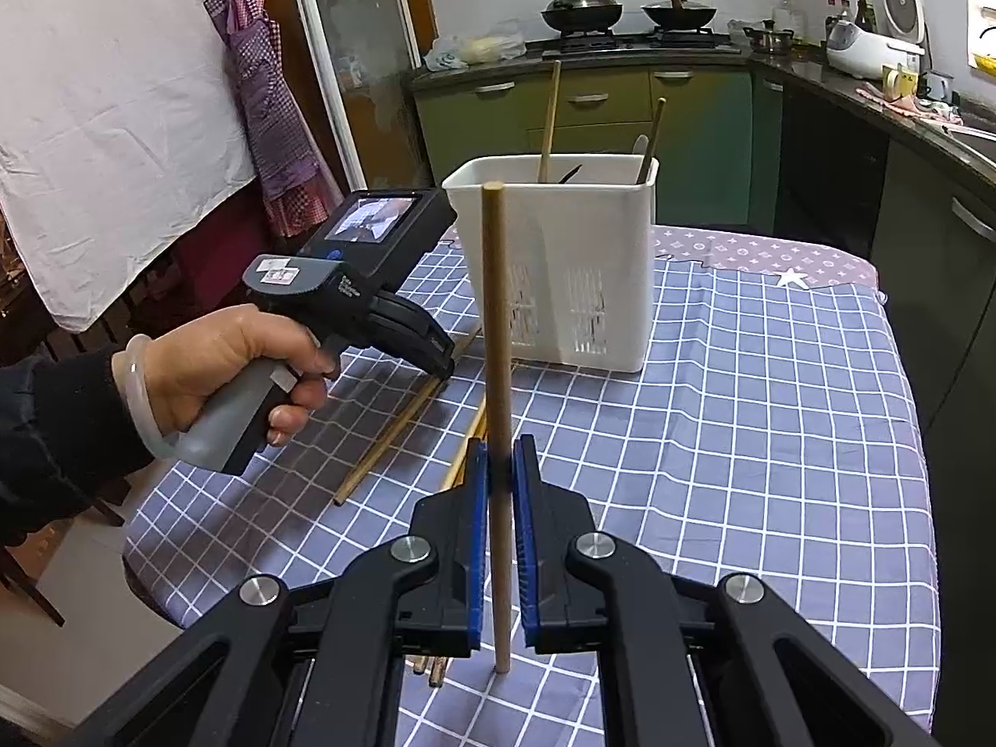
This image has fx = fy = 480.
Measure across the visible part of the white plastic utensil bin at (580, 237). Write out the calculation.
Physical span ≈ 15.8 cm
Edges: (543, 360), (551, 158)
Span in pixels = √((551 − 543)² + (360 − 158)²) = 202 px
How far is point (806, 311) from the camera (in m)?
0.383
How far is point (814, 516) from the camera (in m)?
0.236
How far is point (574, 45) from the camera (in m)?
1.606
